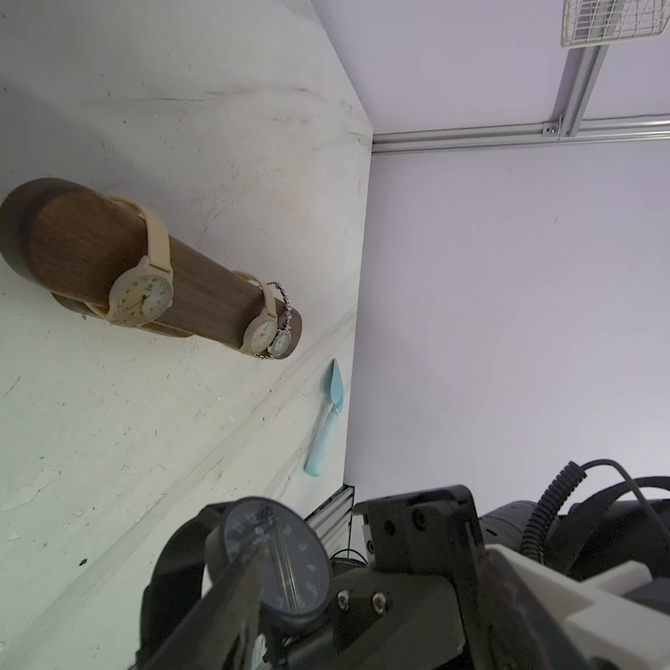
**Would moving the gripper leftward in the image take it from the black watch toward the table carrying beige watches? Return JSON.**
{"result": "yes"}

**Is this statement true or false: the black watch is not to the left of the table carrying beige watches? Return JSON.**
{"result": "true"}

**If the photo were flipped vertically, which side would the brown wooden stand at 94,255 be on, right or left? Return JSON.**
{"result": "left"}

